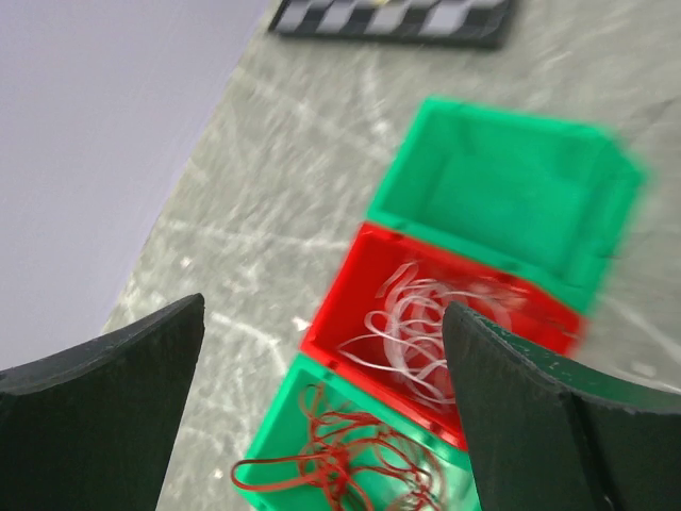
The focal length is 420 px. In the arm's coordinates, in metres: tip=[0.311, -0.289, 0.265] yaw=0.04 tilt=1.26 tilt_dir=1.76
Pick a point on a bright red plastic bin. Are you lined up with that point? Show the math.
Bright red plastic bin: pixel (543, 319)
Going straight down, the gripper lands at: (453, 369)
Gap right in the image ≈ 0.075 m
Gap up in the image ≈ 0.030 m
Image right, in the arm's axes = (cos(yaw), sin(yaw)) = (cos(0.04), sin(0.04)) = (0.999, 0.040)
Image up, in the arm's axes = (-sin(yaw), cos(yaw)) = (-0.040, 0.999)
Move = gap right * image right + gap up * image up = 0.075 * (0.999, 0.040) + 0.030 * (-0.040, 0.999) = (0.074, 0.033) m
Target = tip + move = (0.311, -0.289) + (0.074, 0.033) = (0.385, -0.256) m
Length of the move = sqrt(0.074^2 + 0.033^2) = 0.081 m
Lined up (within 0.02 m)? 0.081 >= 0.02, so no
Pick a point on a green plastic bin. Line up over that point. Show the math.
Green plastic bin: pixel (528, 196)
Going straight down, the gripper lands at: (453, 369)
Gap right in the image ≈ 0.080 m
Gap up in the image ≈ 0.148 m
Image right, in the arm's axes = (cos(yaw), sin(yaw)) = (cos(0.04), sin(0.04)) = (0.999, 0.040)
Image up, in the arm's axes = (-sin(yaw), cos(yaw)) = (-0.040, 0.999)
Move = gap right * image right + gap up * image up = 0.080 * (0.999, 0.040) + 0.148 * (-0.040, 0.999) = (0.074, 0.151) m
Target = tip + move = (0.311, -0.289) + (0.074, 0.151) = (0.385, -0.138) m
Length of the move = sqrt(0.074^2 + 0.151^2) = 0.168 m
Lined up to begin with (within 0.02 m)? 0.168 >= 0.02, so no
